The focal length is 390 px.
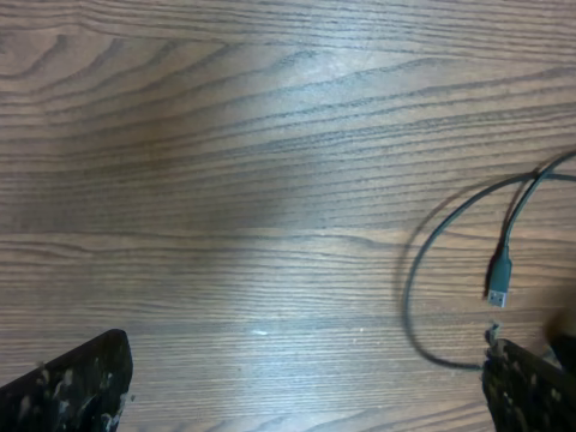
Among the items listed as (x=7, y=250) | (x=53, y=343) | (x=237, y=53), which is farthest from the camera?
(x=53, y=343)

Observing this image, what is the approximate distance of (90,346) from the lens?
8.3 cm

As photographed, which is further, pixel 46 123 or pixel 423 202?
pixel 423 202

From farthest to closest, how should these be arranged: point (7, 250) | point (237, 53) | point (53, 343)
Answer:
point (53, 343) > point (7, 250) > point (237, 53)

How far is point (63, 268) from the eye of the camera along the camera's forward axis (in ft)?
0.899

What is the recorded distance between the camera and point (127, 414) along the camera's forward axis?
312 millimetres

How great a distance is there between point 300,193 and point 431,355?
18.1cm

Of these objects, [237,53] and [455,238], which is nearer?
[237,53]

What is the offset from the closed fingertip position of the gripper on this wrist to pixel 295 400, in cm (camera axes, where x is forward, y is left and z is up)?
(22.7, -0.1, -11.9)

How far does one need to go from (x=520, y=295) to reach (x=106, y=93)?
343mm

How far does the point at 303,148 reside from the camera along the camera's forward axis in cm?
26.5

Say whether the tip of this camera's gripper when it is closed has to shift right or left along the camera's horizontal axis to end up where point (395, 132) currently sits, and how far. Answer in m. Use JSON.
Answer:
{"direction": "right", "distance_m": 0.069}

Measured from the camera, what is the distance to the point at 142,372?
0.992ft

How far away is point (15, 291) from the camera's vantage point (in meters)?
0.276

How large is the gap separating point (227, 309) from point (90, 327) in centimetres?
9.7

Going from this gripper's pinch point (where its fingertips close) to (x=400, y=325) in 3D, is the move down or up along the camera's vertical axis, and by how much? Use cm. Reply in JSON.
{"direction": "down", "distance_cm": 5.5}

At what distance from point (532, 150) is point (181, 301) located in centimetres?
28.2

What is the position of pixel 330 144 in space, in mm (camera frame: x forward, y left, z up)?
(265, -29, 49)

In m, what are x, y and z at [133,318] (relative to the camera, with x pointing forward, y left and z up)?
(0.289, 0.111, -0.074)

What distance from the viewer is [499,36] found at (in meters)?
0.253

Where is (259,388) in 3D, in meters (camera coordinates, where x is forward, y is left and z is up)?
(0.315, 0.022, -0.139)

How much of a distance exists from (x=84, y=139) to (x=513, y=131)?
0.292 metres

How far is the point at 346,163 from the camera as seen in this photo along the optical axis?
27.0 centimetres

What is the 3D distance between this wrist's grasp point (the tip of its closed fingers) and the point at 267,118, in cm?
19.0

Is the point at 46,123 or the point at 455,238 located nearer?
the point at 46,123

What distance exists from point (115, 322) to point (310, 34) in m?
0.240

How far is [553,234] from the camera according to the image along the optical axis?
0.978ft
